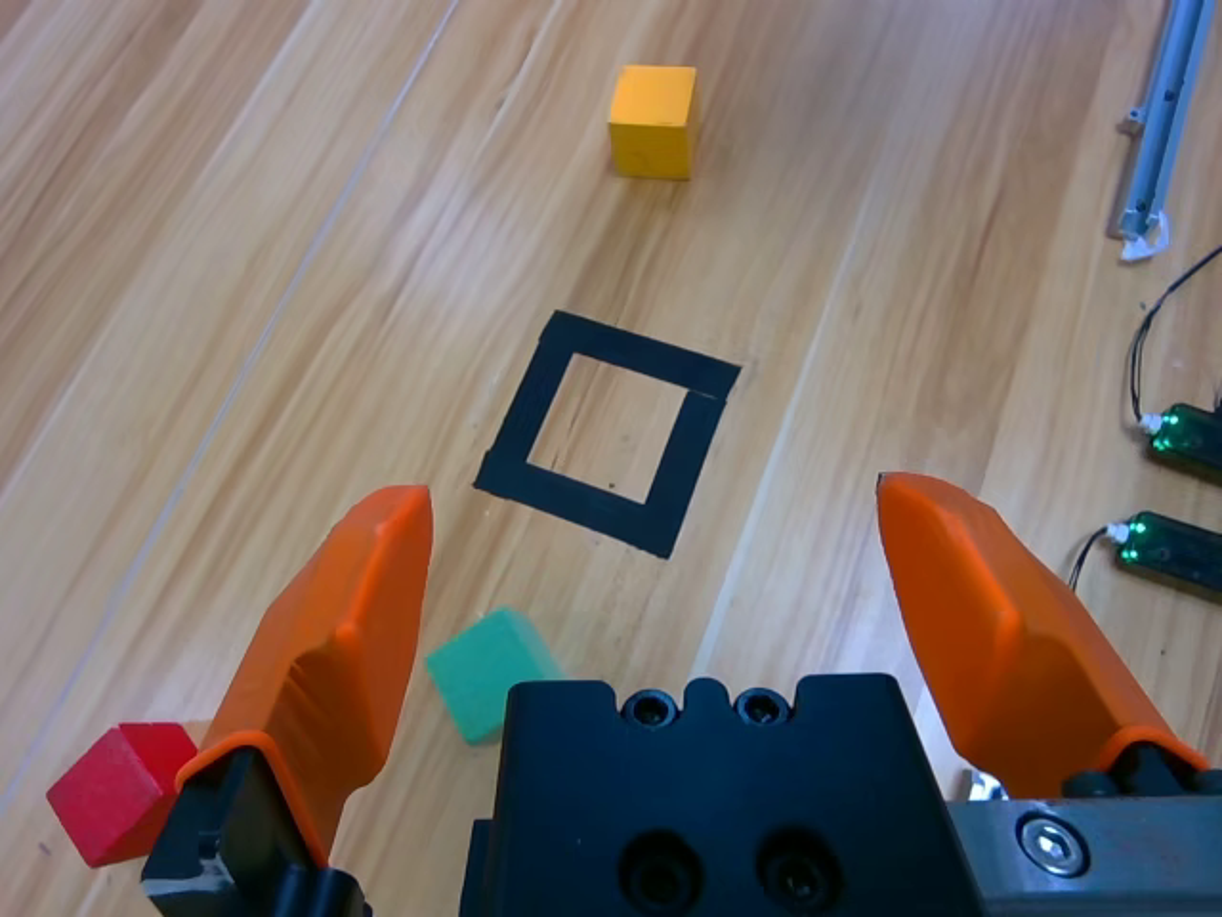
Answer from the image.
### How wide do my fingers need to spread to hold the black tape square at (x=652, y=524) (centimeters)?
10.1 cm

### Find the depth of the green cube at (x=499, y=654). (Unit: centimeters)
30.2 cm

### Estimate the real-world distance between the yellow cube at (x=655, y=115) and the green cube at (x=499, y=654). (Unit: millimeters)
270 mm

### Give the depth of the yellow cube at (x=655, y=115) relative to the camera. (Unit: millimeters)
375 mm

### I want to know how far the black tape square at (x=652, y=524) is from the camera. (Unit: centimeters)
35.0 cm

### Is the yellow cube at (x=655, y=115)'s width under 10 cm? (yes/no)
yes

